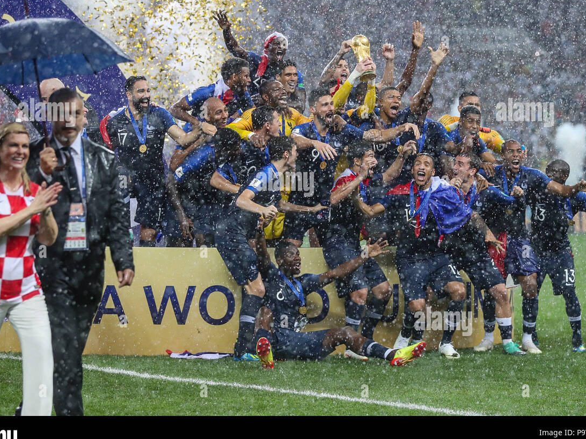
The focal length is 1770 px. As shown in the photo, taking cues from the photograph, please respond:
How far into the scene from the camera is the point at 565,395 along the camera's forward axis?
11.5 metres

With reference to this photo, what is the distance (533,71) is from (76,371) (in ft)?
117

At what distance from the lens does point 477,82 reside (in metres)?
42.9

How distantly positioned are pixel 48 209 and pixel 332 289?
6756 mm

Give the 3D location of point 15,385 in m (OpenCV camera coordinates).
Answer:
(-1.83, 1.10, 11.71)

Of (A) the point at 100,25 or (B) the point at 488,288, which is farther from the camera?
(A) the point at 100,25

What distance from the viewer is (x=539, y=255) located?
15372mm

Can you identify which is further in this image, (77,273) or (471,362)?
(471,362)

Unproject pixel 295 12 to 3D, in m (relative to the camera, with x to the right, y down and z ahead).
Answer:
(0.08, -5.42, 46.40)

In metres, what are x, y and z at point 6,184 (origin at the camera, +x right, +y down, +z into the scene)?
(-1.30, -0.16, 8.03)

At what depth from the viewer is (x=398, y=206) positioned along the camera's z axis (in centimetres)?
1441

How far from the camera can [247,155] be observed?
13.8m

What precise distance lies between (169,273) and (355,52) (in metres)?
3.16

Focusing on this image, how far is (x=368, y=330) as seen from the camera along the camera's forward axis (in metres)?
14.3

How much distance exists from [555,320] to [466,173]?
214 inches

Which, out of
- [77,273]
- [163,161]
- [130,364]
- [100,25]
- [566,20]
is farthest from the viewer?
[566,20]

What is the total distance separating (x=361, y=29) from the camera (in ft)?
151

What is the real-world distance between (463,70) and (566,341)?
90.1 ft

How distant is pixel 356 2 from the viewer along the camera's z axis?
46.7 meters

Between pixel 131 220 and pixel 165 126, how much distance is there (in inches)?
91.2

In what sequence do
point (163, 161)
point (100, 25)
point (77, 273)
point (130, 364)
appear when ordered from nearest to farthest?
point (77, 273)
point (130, 364)
point (163, 161)
point (100, 25)

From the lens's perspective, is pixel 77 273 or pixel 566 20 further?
pixel 566 20
